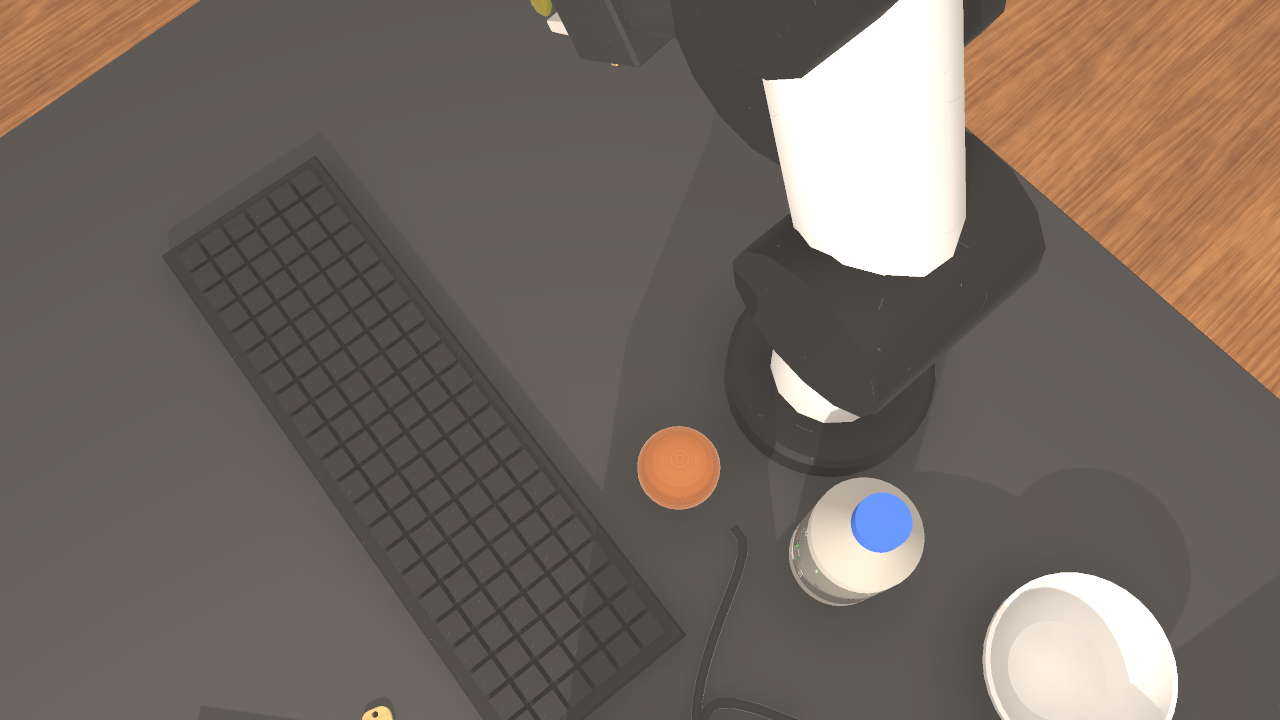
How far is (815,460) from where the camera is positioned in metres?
0.658

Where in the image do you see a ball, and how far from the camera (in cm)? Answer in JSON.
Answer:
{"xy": [678, 467], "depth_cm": 63.8}

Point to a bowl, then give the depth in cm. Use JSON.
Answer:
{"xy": [1078, 654], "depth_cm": 64.8}

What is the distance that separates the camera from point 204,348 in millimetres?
722

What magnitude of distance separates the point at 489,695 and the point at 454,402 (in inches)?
7.51

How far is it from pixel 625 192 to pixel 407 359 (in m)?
0.201

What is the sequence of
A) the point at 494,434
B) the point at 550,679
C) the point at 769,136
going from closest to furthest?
the point at 769,136 < the point at 550,679 < the point at 494,434

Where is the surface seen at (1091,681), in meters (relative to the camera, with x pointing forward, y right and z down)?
(0.643, 0.283, 0.201)

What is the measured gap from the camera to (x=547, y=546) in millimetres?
660

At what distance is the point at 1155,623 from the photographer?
615mm

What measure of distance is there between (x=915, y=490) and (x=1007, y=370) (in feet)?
0.360

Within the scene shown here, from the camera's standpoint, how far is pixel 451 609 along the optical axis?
651 mm

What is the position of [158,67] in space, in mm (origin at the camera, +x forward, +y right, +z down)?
(795, -373, -226)

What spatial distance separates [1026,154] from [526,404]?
1.110 metres

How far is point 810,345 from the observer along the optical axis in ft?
1.689

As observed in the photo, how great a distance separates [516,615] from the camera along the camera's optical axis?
64.6 cm

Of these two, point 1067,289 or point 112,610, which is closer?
point 112,610

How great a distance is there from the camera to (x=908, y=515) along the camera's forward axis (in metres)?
0.540

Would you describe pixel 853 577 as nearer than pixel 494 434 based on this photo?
Yes
